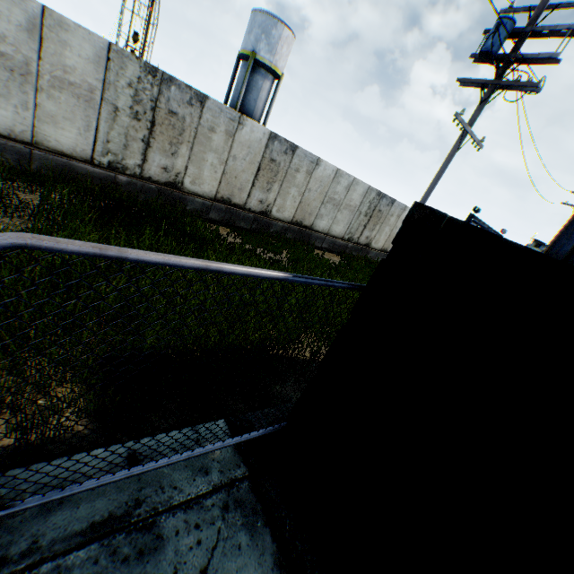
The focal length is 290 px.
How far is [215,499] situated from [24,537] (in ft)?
4.40

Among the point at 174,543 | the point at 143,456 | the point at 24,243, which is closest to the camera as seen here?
the point at 24,243

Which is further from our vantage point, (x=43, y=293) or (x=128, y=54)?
(x=128, y=54)

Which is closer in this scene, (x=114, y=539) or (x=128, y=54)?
(x=114, y=539)

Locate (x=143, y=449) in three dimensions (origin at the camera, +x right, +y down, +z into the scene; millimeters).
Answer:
(-1376, 1556, 2744)

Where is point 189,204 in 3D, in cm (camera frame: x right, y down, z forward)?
(-337, -287, 994)

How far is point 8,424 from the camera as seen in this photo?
2.48 metres

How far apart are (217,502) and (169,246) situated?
5215mm

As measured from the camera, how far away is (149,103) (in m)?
7.92

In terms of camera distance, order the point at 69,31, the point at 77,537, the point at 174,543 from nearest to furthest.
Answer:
1. the point at 77,537
2. the point at 174,543
3. the point at 69,31

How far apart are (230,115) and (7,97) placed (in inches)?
211

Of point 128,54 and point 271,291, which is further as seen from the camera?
point 128,54

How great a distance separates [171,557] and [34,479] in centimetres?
122

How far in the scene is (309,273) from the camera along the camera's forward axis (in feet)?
33.1

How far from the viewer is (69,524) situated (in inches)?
82.5

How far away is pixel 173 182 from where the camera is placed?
9328 mm

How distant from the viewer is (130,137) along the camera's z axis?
26.6ft

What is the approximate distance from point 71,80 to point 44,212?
3.68 m

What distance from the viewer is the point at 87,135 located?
25.0 ft

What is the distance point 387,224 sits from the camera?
16500mm

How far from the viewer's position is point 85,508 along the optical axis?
2.21 m

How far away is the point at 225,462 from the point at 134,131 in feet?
29.0

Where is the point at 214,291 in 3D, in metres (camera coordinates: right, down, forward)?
(-1.47, 0.08, 5.83)
